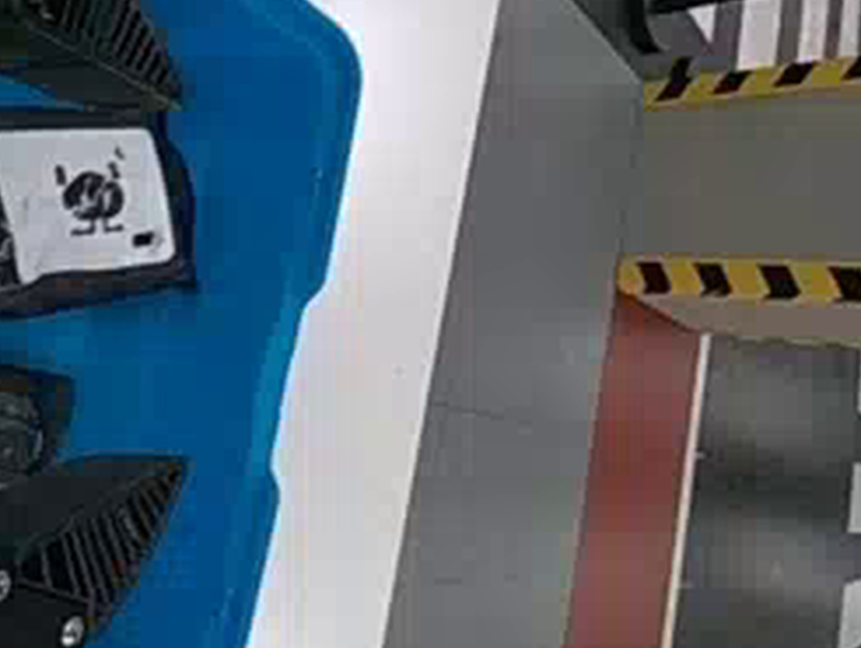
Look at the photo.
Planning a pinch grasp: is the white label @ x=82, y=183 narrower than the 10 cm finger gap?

yes

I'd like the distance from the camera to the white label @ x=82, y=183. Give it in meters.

~0.276 m

